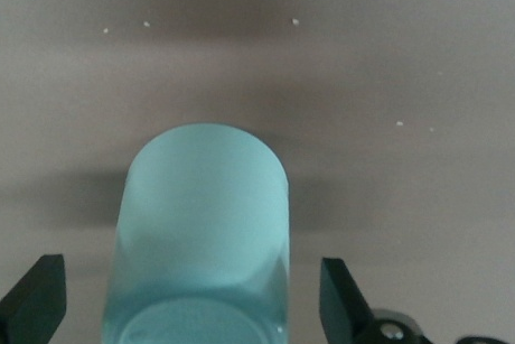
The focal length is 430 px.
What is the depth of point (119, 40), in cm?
17.6
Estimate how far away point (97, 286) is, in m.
0.23
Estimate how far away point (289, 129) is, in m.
0.19
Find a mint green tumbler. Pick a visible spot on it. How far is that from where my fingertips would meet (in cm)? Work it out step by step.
Where the fingertips would meet: pixel (197, 268), depth ≈ 16.4 cm
Mint green tumbler: pixel (196, 301), depth ≈ 11.9 cm
Ahead = object depth - fingertip depth = 11.9 - 16.4 = -4.5 cm
Right of the fingertips ≈ 0.3 cm
Down from the fingertips ≈ -0.7 cm
Straight-line distance = sqrt(ahead^2 + right^2 + down^2) = sqrt((-4.5)^2 + 0.3^2 + (-0.7)^2) = 4.6 cm
